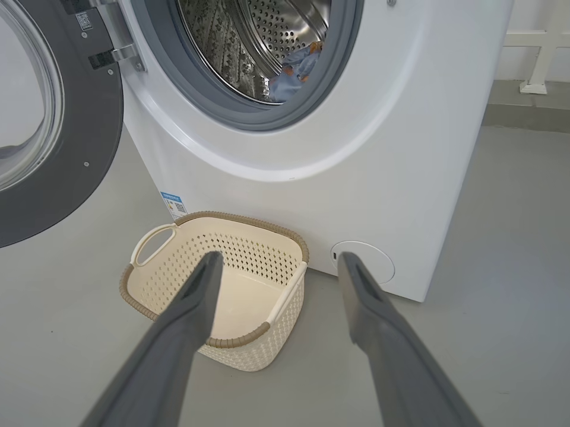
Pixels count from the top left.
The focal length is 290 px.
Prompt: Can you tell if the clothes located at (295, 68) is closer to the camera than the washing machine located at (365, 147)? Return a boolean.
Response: false

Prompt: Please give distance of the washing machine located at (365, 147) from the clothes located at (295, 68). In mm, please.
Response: 212 millimetres

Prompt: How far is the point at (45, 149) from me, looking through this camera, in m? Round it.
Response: 0.38 metres

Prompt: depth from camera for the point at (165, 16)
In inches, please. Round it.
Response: 16 inches

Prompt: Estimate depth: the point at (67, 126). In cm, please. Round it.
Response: 39 centimetres

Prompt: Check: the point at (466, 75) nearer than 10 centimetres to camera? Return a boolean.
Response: false

